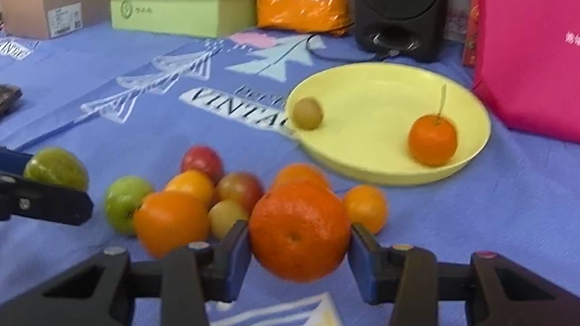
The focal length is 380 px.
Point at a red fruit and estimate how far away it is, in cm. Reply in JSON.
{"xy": [200, 158], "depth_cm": 27.2}
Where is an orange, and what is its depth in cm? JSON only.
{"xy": [297, 225], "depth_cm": 12.3}
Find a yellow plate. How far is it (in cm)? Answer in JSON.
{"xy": [372, 104], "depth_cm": 37.8}
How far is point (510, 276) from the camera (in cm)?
7.4
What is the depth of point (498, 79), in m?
0.316
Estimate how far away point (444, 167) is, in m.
0.264
